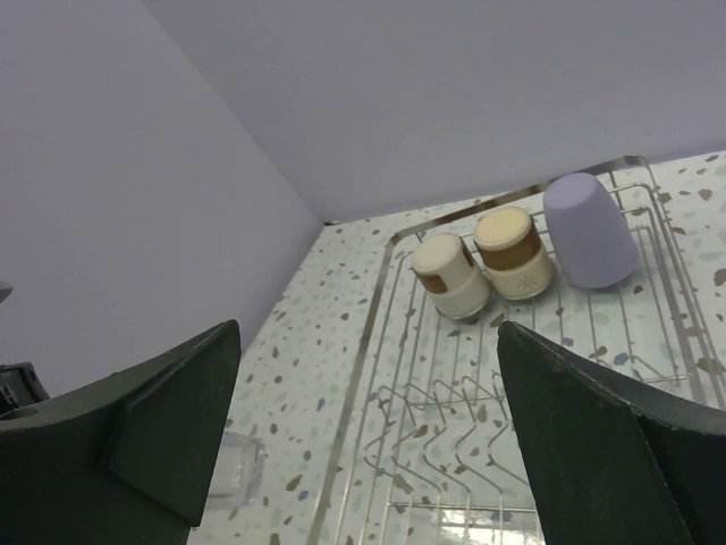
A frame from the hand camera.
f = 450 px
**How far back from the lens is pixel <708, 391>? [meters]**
~0.374 meters

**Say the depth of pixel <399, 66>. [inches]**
~25.1 inches

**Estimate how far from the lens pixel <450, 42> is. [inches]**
~22.8 inches

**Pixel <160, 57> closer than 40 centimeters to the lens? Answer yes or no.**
no

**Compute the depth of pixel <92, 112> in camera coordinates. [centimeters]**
~69.1 centimeters

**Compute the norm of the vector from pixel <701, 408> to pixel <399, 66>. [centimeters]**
~65.0 centimeters

